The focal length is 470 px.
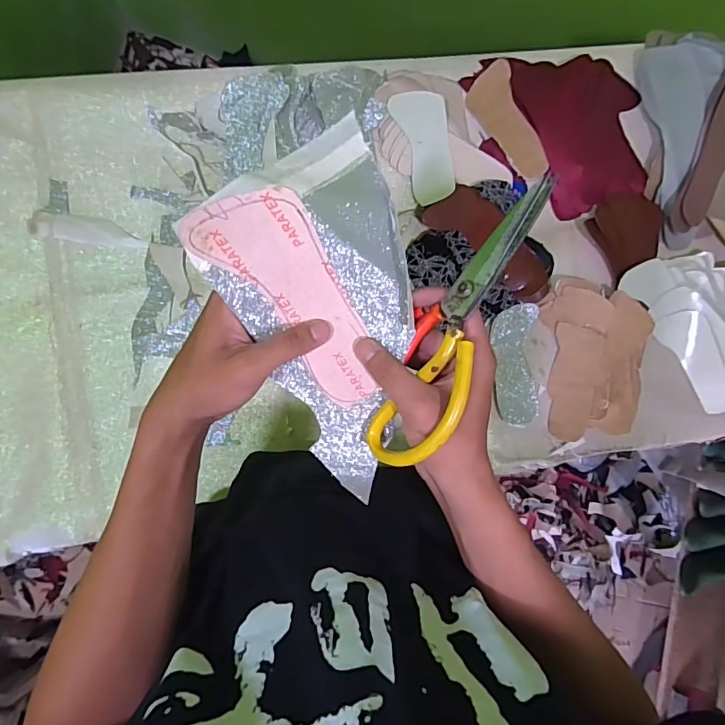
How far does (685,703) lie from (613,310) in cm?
120.2

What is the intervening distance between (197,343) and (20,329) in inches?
17.44

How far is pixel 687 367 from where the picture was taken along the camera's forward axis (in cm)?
70.8

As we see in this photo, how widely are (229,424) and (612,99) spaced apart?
0.720m

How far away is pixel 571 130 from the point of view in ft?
2.183

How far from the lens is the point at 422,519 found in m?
0.403

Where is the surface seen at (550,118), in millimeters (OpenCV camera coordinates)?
(265, -344, 666)

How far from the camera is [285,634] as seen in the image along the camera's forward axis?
0.939 feet

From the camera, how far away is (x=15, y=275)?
0.607 metres

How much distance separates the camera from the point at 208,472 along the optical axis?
634 mm

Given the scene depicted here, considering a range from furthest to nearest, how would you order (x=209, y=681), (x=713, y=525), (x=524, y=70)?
(x=713, y=525)
(x=524, y=70)
(x=209, y=681)

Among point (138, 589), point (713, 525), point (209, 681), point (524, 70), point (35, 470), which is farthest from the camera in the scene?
point (713, 525)

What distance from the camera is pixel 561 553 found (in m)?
1.472

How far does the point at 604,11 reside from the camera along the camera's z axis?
0.985 meters

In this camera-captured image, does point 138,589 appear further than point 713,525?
No

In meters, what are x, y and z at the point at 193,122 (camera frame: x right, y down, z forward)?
(-0.227, -0.323, 0.635)

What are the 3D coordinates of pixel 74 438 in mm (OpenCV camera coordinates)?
(-378, 99, 620)

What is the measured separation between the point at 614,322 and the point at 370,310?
1.602ft

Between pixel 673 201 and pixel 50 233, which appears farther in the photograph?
pixel 673 201

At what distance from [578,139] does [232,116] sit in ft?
1.582

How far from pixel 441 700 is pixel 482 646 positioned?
0.054m

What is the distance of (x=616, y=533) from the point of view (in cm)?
147.1

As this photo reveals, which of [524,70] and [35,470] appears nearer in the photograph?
[35,470]
